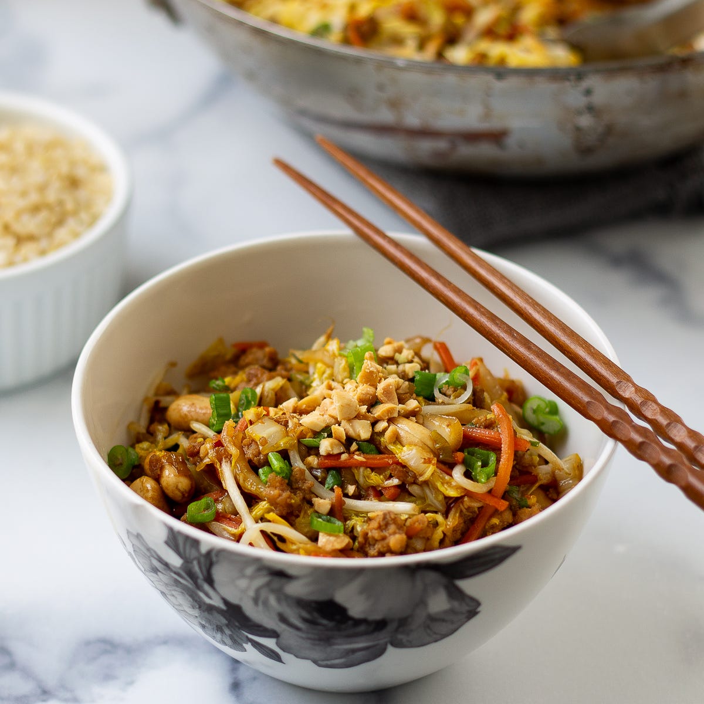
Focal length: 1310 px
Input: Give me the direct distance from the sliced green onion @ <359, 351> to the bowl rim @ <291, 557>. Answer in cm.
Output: 8.9
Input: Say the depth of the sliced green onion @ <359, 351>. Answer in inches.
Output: 14.1
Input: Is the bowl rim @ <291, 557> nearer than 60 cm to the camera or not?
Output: Yep
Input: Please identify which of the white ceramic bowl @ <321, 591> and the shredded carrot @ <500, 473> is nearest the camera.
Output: white ceramic bowl
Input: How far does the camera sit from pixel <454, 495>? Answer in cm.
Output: 32.5
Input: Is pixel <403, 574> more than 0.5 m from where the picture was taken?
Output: Nope
